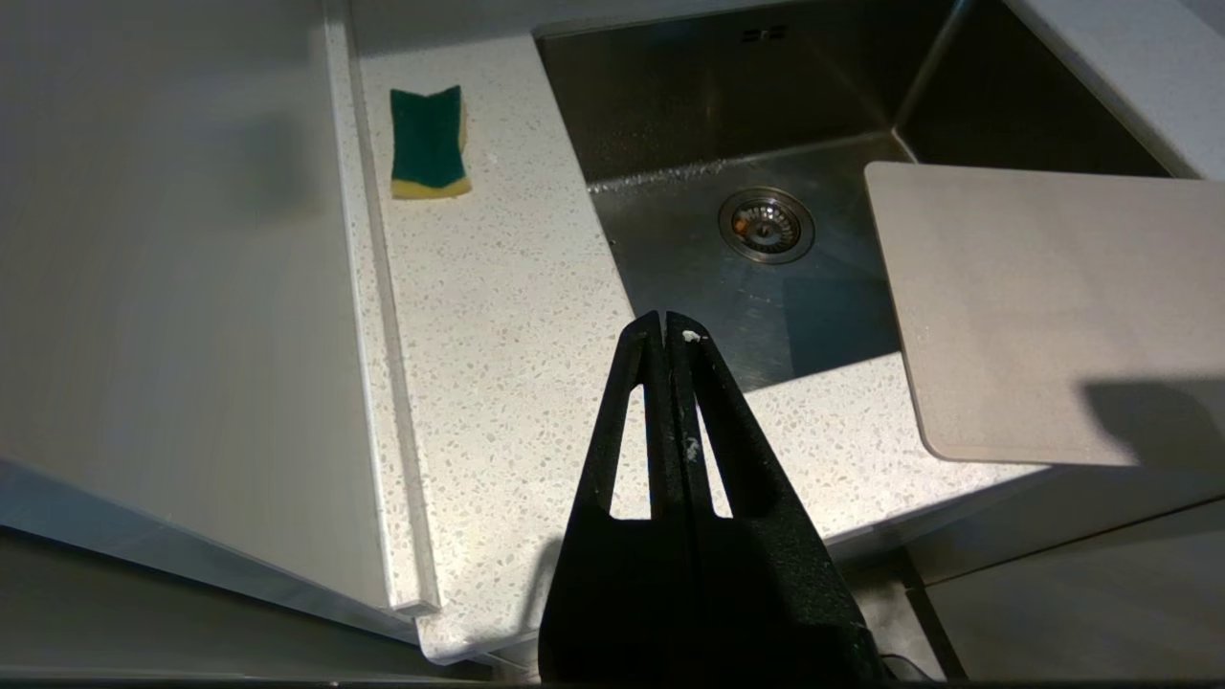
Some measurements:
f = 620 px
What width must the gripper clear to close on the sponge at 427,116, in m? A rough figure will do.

0.05

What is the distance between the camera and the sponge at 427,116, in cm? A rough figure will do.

47

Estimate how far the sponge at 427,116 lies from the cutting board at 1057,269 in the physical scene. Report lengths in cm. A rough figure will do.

49

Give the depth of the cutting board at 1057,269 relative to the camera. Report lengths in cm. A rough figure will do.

47

